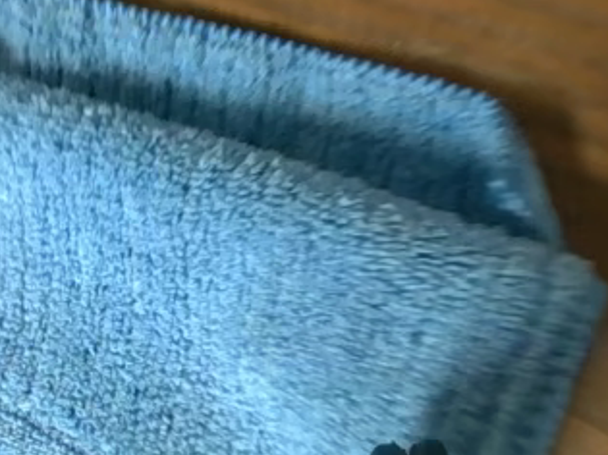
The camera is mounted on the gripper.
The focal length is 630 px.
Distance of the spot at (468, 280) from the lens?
11.4cm.
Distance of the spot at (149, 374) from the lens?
15.1cm.
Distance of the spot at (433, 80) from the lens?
12.3cm.
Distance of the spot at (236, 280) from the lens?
13.6cm.
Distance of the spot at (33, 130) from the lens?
15.1cm.
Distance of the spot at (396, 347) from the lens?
12.3cm.
